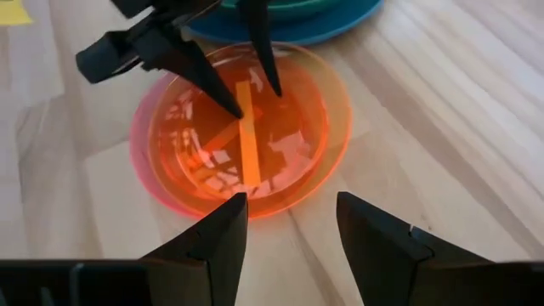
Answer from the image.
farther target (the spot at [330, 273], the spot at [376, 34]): The spot at [376, 34].
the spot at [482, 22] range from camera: 27.0cm.
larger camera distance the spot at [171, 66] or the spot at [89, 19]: The spot at [89, 19].
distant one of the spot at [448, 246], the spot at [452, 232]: The spot at [452, 232].
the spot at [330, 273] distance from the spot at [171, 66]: 17.8cm.
